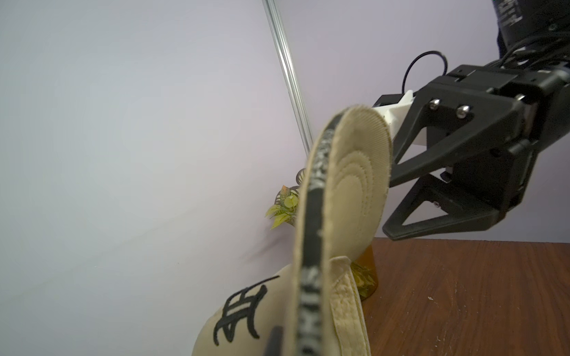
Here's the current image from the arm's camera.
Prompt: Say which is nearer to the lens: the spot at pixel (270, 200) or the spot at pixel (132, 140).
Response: spot at pixel (132, 140)

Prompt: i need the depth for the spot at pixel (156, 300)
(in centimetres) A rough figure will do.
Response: 44

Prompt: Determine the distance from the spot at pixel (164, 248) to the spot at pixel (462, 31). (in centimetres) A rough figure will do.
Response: 73

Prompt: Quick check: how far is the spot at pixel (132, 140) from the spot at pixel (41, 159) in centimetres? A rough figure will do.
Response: 13

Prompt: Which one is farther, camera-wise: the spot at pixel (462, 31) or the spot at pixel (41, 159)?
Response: spot at pixel (462, 31)

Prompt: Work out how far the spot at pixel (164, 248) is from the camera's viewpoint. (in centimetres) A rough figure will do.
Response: 46

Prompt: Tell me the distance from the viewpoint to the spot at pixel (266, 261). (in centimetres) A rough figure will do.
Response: 62

